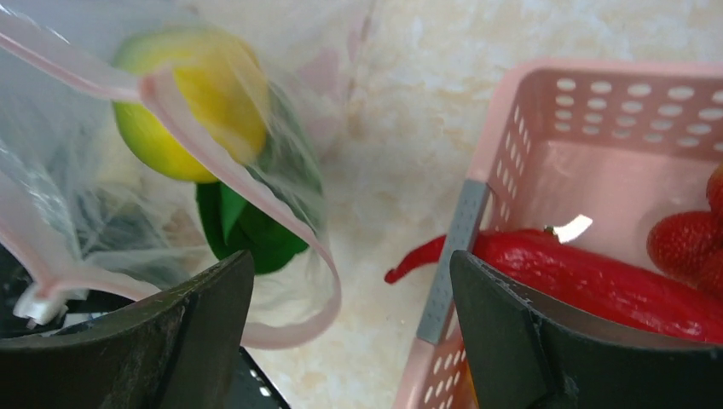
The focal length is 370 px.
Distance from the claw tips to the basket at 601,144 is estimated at 0.178 m.
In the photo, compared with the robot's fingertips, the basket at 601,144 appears higher.
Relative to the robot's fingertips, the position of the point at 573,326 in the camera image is lower.
